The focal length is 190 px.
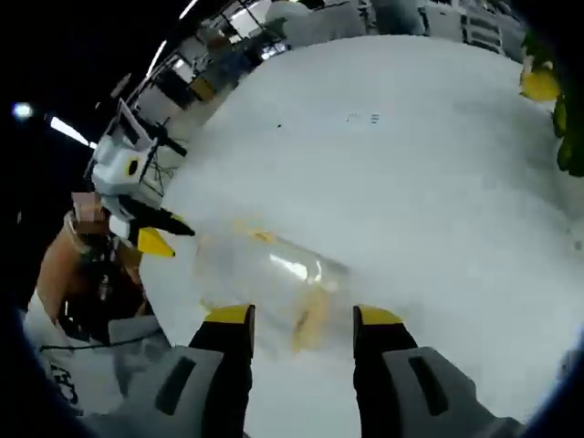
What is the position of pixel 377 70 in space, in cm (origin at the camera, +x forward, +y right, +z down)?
(33.4, 18.9, -36.8)

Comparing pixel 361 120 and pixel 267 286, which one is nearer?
pixel 267 286

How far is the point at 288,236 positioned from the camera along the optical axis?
27.4 centimetres

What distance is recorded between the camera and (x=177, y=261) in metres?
0.41

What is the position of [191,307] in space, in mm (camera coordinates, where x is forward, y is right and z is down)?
(325, -223, 177)

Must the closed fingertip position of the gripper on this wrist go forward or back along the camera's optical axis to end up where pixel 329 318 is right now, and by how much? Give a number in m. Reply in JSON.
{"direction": "forward", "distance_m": 0.077}

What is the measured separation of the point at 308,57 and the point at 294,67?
0.309ft

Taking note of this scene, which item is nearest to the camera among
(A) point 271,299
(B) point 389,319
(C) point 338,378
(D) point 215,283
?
(B) point 389,319

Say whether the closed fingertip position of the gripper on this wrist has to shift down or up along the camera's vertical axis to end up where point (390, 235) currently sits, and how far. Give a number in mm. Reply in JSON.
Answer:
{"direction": "up", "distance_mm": 40}

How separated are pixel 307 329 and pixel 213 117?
84.0cm

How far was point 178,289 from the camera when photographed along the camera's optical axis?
0.37 m

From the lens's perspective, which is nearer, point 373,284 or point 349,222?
point 373,284

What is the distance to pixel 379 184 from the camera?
0.777ft

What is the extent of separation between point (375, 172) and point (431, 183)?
80 mm

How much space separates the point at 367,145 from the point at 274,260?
0.728ft

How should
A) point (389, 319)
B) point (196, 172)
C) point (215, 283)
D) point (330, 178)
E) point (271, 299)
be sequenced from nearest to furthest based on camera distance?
point (389, 319), point (271, 299), point (330, 178), point (215, 283), point (196, 172)

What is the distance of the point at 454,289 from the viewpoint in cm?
14.8

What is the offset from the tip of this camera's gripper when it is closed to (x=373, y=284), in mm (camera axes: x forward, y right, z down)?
(69, 71, 14)

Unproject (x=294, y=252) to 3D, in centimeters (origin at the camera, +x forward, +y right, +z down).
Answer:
(26.1, -0.7, 4.1)

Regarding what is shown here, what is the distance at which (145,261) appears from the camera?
539mm

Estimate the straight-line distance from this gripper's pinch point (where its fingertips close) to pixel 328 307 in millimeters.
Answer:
98

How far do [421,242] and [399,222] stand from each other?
0.04 meters

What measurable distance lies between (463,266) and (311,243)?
0.635 ft

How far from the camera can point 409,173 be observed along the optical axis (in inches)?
8.69

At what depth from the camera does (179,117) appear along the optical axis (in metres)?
4.85

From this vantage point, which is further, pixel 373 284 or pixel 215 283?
pixel 215 283

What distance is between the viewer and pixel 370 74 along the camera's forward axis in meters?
0.34
